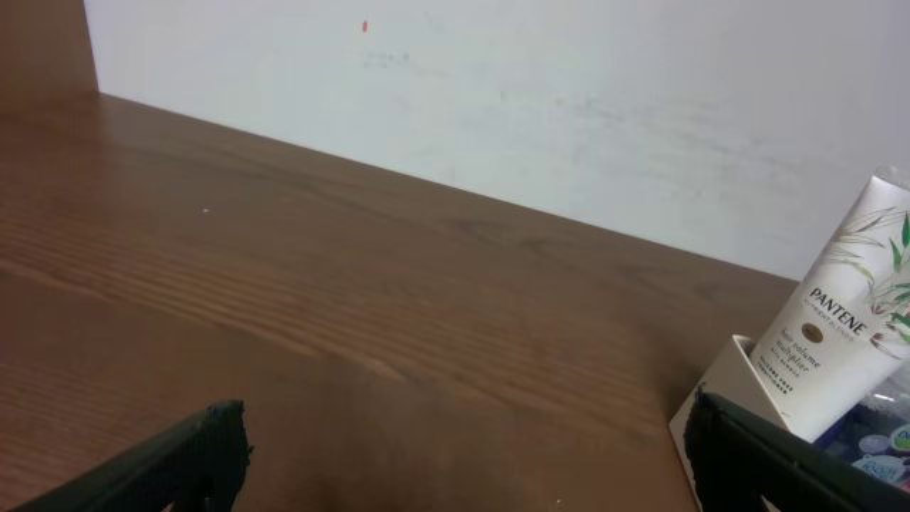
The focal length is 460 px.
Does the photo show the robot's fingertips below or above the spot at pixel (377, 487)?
above
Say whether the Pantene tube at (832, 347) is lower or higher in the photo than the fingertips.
higher
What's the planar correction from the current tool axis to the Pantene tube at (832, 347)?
18.8cm to the right; 6.9cm down
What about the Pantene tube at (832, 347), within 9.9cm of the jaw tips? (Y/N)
N
